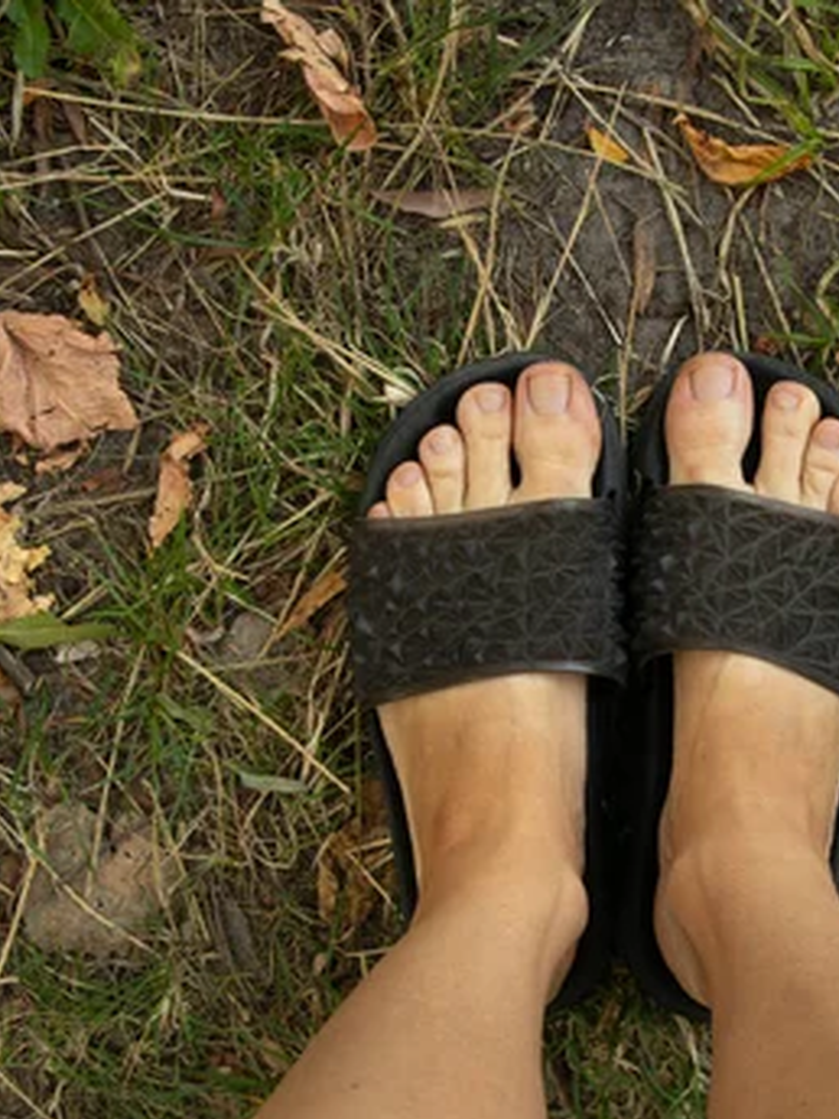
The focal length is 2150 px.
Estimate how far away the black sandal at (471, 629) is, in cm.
84.9
